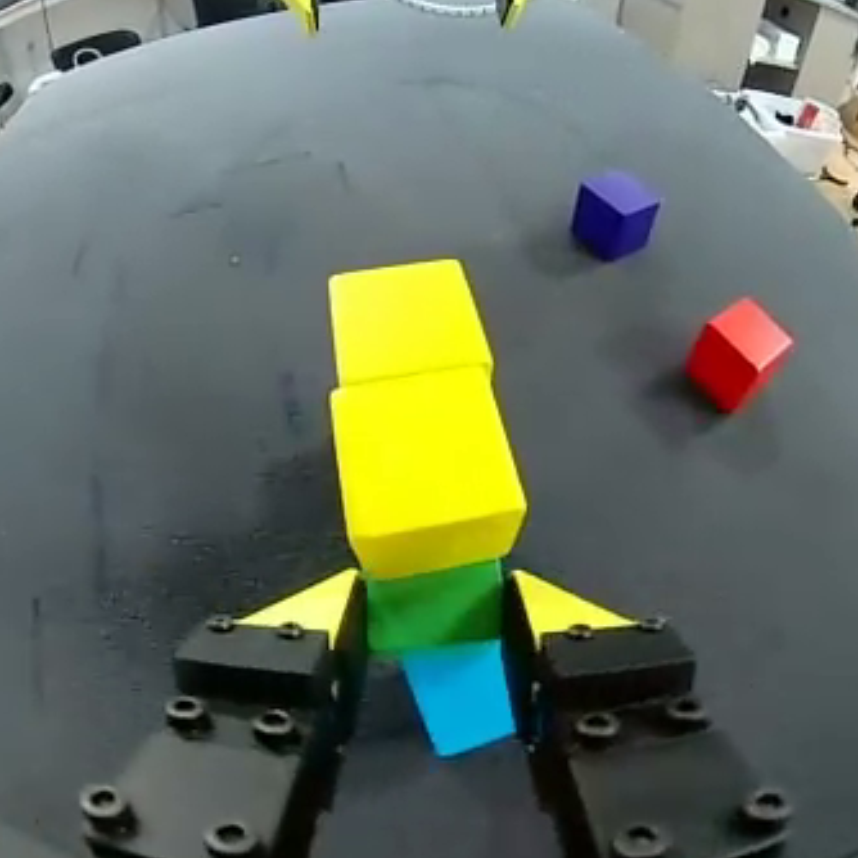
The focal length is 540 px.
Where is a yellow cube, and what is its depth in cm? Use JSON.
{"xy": [435, 502], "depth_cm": 8.7}
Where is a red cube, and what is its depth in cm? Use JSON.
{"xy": [743, 348], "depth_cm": 18.5}
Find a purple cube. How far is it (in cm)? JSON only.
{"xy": [617, 209], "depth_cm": 23.3}
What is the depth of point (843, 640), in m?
0.142
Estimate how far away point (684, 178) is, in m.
0.307
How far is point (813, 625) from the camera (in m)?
0.147
